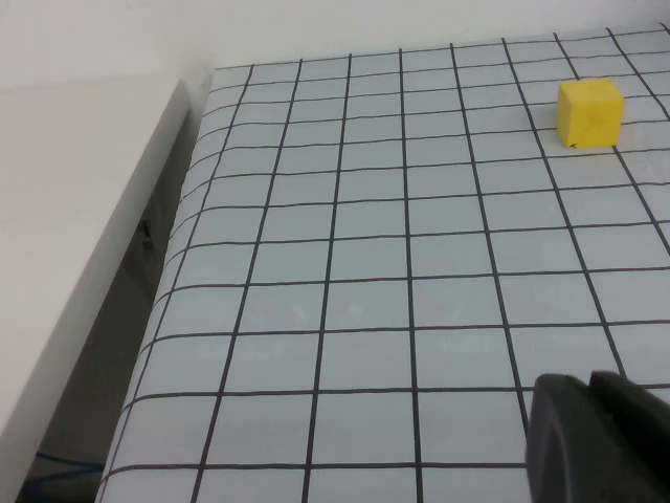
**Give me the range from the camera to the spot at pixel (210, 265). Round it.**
15 inches.

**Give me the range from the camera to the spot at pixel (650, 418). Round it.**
4 inches.

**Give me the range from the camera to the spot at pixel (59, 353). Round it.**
14 inches.

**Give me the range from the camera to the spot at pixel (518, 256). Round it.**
14 inches.

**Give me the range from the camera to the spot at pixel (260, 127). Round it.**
21 inches.

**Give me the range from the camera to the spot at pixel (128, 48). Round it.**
24 inches.

